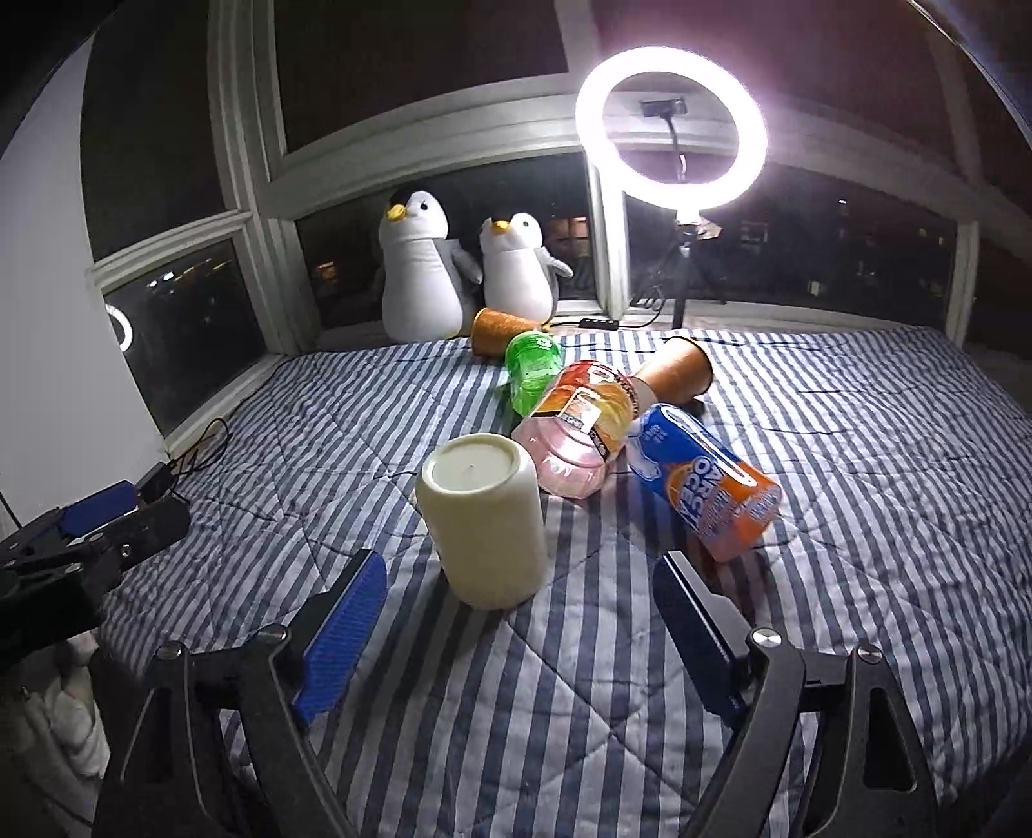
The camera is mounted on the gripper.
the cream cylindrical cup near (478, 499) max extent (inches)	5
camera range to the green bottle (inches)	17
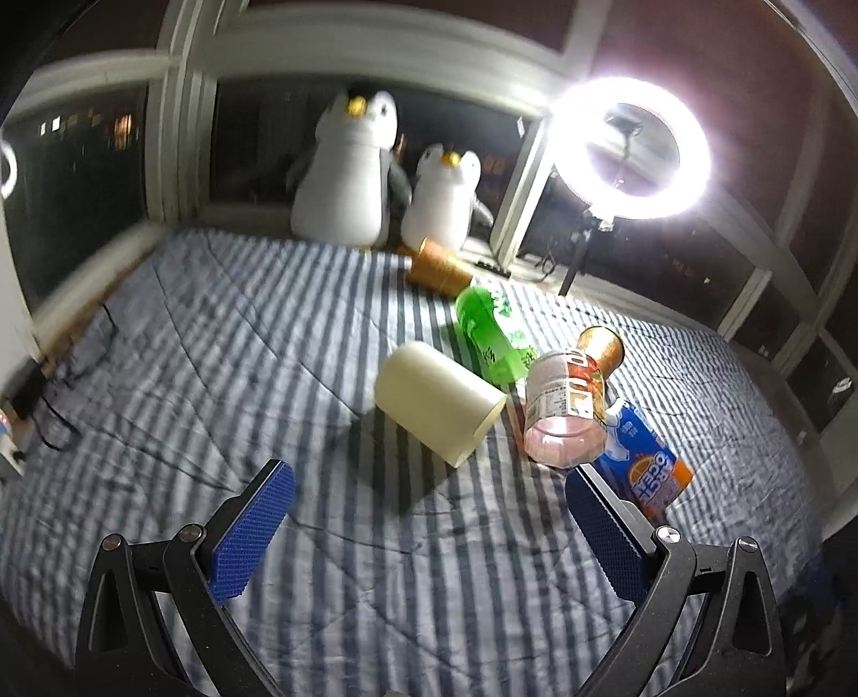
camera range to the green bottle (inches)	15
